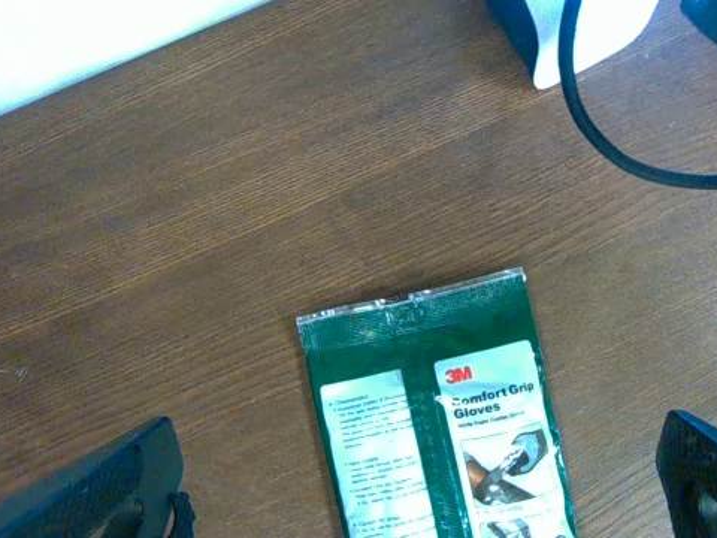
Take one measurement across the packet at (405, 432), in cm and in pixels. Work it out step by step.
True size ≈ 13.5 cm
Opposite edges: (327, 450), (548, 401)
Size in the image = √((548 - 327)² + (450 - 401)²) = 226 px
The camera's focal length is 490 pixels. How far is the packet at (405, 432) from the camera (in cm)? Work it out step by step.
Depth = focal length × true size / size in the image = 490 × 13.5 / 226 = 29.3 cm
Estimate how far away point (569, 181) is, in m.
0.323
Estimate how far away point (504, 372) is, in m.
0.292
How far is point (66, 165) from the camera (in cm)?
32.5
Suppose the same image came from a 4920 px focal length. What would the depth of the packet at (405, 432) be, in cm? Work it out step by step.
Depth = focal length × true size / size in the image = 4920 × 13.5 / 226 = 293.9 cm
